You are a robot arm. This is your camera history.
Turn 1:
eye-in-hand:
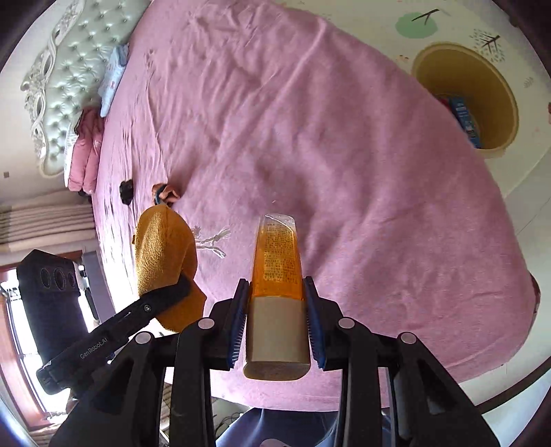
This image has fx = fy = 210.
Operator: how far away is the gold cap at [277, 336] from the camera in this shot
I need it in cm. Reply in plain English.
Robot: The distance from the camera to the gold cap at [277, 336] is 8.5 cm.
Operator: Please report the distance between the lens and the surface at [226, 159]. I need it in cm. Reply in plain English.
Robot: The depth of the surface at [226, 159] is 27.1 cm.
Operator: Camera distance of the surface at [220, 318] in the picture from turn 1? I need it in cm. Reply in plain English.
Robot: The depth of the surface at [220, 318] in the picture from turn 1 is 8.4 cm.
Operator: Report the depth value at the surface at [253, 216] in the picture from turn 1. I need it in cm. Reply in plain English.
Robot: Looking through the camera, the surface at [253, 216] in the picture from turn 1 is about 25.1 cm away.
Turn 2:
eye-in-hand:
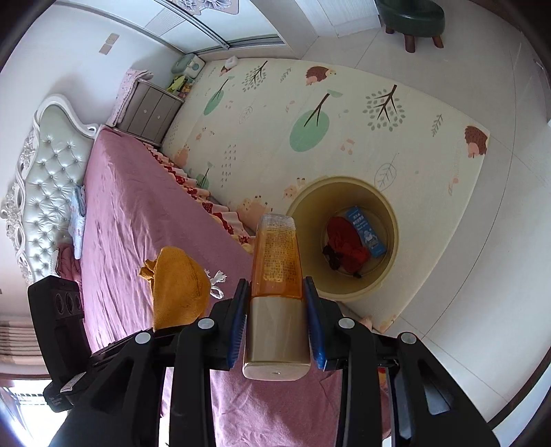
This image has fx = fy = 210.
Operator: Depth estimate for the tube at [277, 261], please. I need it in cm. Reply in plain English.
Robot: In camera coordinates, the tube at [277, 261] has a depth of 11.9 cm.
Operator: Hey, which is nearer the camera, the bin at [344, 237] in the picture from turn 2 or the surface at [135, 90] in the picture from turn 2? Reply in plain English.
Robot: When the bin at [344, 237] in the picture from turn 2 and the surface at [135, 90] in the picture from turn 2 are compared by distance to the camera, the closer is the bin at [344, 237] in the picture from turn 2.
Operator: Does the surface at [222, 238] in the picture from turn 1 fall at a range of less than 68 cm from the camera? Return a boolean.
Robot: true
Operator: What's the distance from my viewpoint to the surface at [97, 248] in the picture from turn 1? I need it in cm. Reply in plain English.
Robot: The estimated depth of the surface at [97, 248] in the picture from turn 1 from the camera is 172.9 cm.
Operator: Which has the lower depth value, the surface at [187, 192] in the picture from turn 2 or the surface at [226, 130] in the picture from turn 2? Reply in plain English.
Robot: Depth-wise, of the surface at [187, 192] in the picture from turn 2 and the surface at [226, 130] in the picture from turn 2, the nearer is the surface at [187, 192] in the picture from turn 2.
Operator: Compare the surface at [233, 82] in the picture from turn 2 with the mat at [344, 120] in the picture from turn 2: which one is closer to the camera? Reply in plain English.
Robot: Measured from the camera, the closer of the surface at [233, 82] in the picture from turn 2 and the mat at [344, 120] in the picture from turn 2 is the mat at [344, 120] in the picture from turn 2.
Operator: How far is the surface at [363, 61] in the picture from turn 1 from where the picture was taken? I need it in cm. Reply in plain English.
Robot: Along the camera's viewing axis, the surface at [363, 61] in the picture from turn 1 is 15.2 cm out.
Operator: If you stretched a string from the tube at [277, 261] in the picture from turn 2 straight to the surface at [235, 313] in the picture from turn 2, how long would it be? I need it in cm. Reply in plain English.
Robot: The vector from the tube at [277, 261] in the picture from turn 2 to the surface at [235, 313] in the picture from turn 2 has a length of 4.3 cm.
